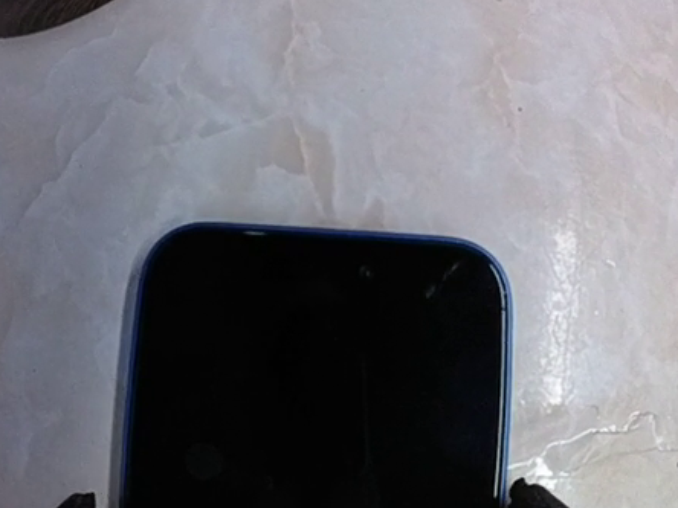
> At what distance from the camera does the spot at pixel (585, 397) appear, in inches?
~4.2 in.
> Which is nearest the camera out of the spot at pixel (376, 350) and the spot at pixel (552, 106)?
The spot at pixel (376, 350).
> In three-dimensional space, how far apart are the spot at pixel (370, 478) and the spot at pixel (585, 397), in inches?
~2.0 in.
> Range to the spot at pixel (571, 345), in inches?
~4.3 in.
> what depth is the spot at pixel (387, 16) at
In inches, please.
~5.1 in.
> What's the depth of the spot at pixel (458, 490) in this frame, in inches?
~3.8 in.
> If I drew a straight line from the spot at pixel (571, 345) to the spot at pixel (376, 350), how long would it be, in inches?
~1.7 in.
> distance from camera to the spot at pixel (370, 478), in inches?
~3.8 in.
